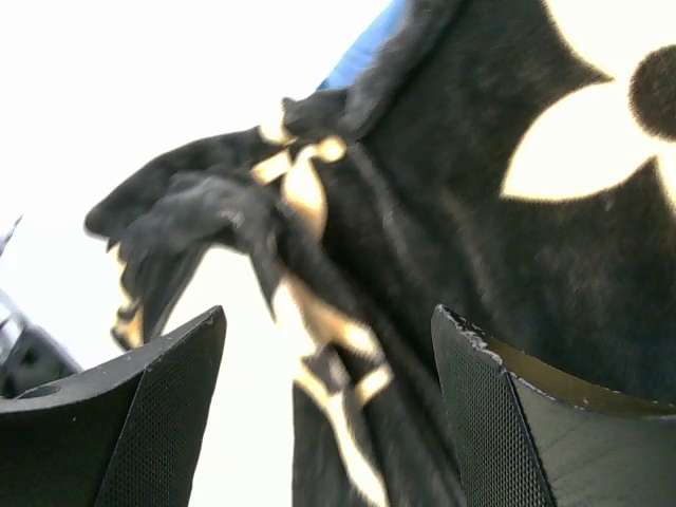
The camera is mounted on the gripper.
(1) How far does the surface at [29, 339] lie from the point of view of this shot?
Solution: 512 mm
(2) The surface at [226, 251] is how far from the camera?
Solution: 337 mm
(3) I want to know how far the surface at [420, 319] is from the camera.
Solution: 244 mm
